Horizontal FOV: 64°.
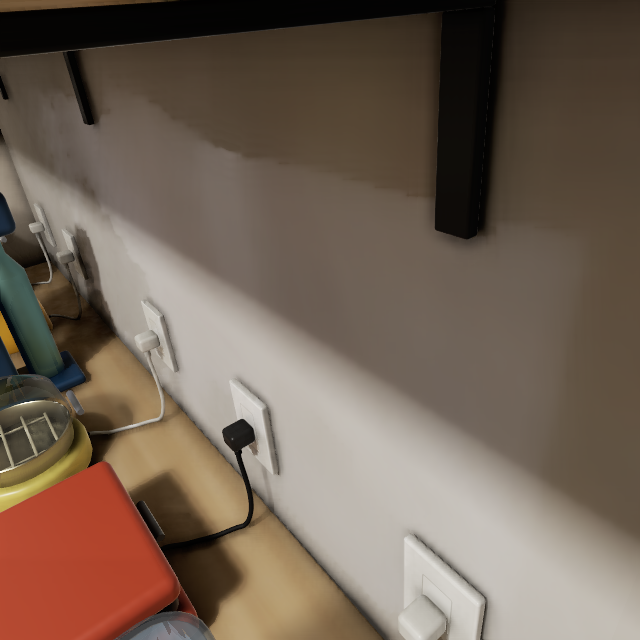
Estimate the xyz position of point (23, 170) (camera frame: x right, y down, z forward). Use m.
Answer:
(-0.735, -0.371, 1.260)

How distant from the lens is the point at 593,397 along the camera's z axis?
0.22 m

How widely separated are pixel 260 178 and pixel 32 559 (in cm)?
44.4

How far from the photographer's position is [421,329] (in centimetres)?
29.2

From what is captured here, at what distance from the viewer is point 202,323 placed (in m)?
0.60

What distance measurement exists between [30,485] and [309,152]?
61.1 centimetres

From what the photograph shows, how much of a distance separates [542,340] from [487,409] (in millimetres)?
60

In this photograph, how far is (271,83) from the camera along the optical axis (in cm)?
31.7

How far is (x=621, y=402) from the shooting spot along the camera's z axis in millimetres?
209

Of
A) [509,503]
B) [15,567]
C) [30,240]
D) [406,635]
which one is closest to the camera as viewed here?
[509,503]

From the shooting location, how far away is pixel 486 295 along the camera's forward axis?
0.24 meters

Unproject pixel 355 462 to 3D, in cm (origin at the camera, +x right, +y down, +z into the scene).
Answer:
(2.9, 11.8, 42.2)

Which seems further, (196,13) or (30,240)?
(30,240)

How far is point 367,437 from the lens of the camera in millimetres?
390

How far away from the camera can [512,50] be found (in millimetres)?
191

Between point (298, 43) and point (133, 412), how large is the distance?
0.71 m

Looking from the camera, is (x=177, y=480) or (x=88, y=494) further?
(x=177, y=480)

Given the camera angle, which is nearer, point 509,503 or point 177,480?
point 509,503

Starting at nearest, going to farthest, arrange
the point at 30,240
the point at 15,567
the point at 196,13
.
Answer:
1. the point at 196,13
2. the point at 15,567
3. the point at 30,240

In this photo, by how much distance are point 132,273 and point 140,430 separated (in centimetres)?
25.0

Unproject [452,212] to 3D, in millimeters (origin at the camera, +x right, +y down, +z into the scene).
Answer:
(60, -49, 229)

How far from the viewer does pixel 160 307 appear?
0.72m

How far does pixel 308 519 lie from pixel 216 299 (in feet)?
0.86
